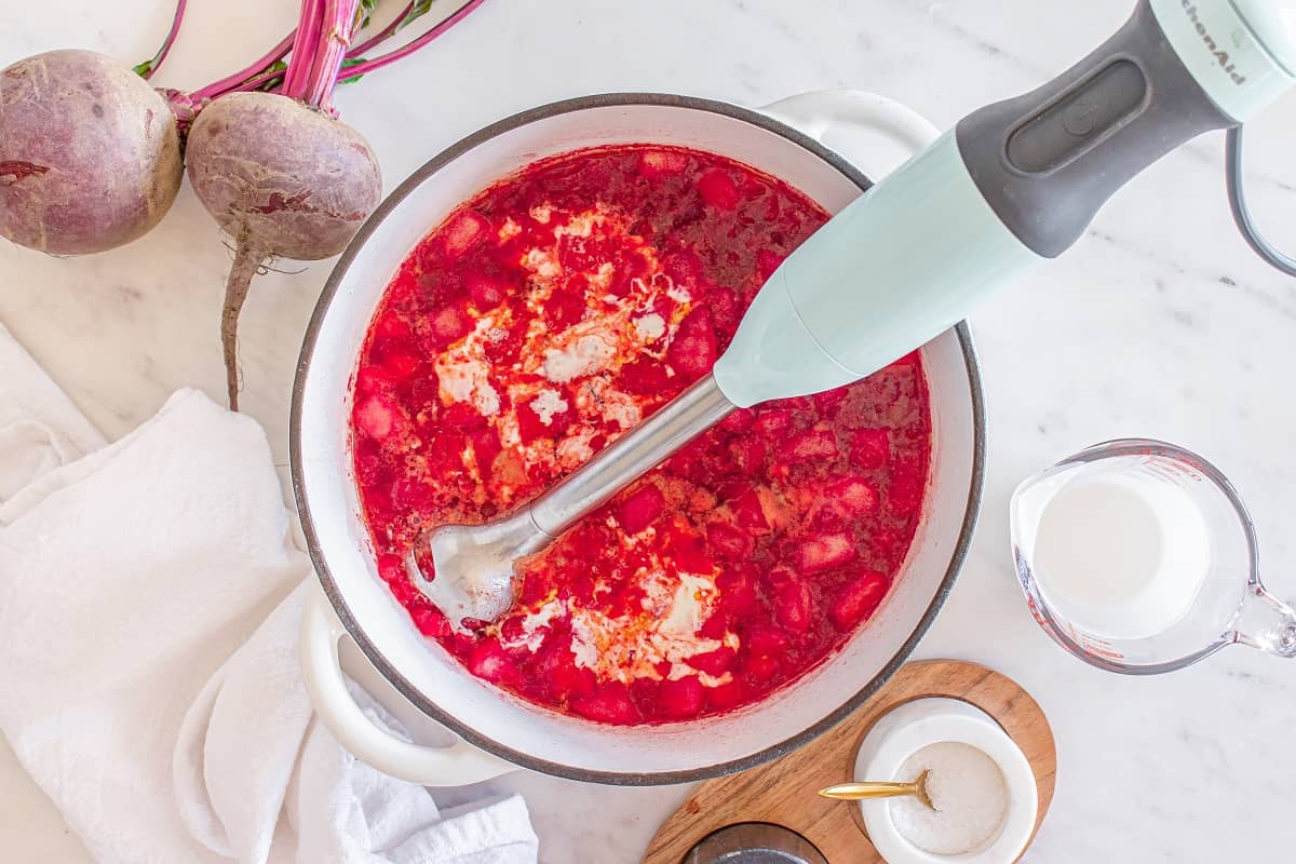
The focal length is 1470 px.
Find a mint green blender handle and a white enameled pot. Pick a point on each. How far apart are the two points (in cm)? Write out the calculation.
Mint green blender handle: at (874, 284), depth: about 46.2 cm
White enameled pot: at (427, 661), depth: about 62.2 cm
Gap across the image: about 21.7 cm
Depth gap = 62.2 - 46.2 = 16.0 cm
Distance = sqrt(gap across the image^2 + depth gap^2) = sqrt(21.7^2 + 16.0^2) = 27.0 cm
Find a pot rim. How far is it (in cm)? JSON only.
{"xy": [423, 699], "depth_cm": 58.6}
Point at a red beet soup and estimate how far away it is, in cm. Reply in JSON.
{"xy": [584, 375], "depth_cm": 61.8}
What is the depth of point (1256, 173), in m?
0.63
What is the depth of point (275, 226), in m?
0.61
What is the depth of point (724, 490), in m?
0.62
